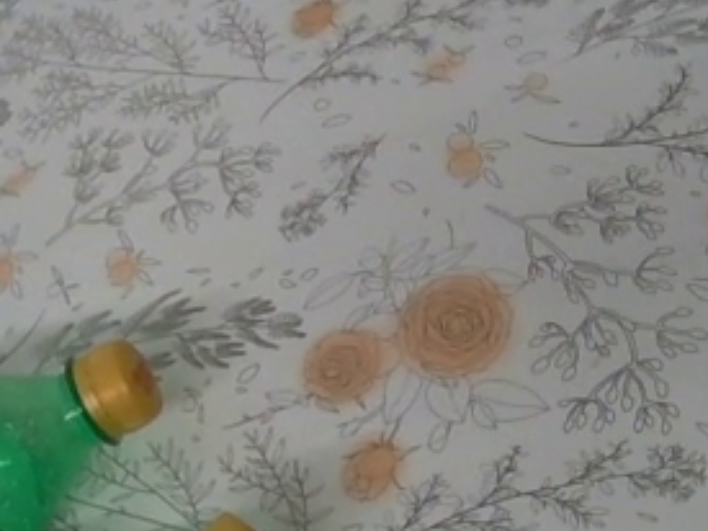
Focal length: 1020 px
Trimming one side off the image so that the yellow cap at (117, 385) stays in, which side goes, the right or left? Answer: right
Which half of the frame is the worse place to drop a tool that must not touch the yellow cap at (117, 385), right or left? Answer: left
